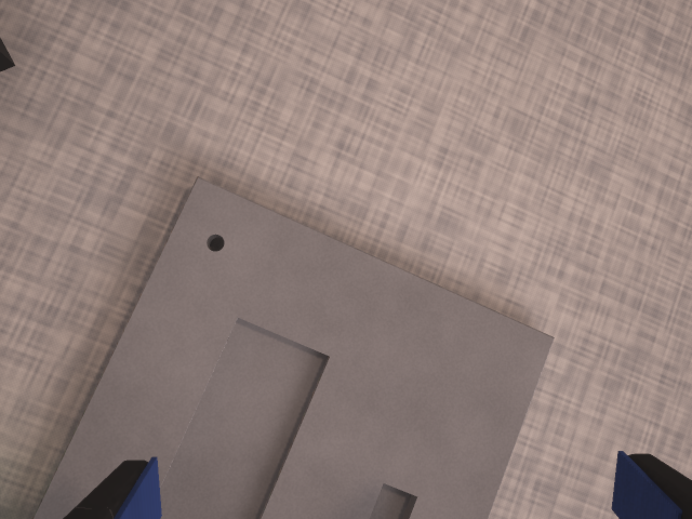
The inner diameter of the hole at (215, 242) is 0.2in.
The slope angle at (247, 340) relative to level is 0 deg.
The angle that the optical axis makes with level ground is 81 deg.
